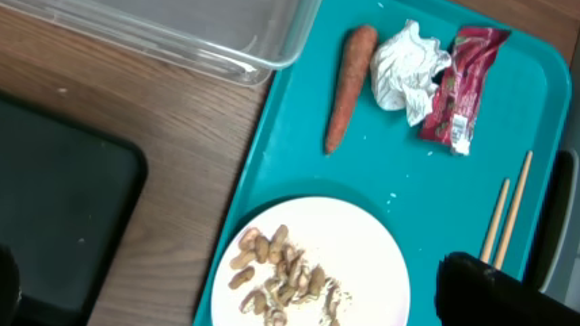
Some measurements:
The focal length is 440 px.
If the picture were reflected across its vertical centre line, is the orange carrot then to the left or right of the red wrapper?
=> right
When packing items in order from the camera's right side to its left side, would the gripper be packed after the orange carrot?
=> yes
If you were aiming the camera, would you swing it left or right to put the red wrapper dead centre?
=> right
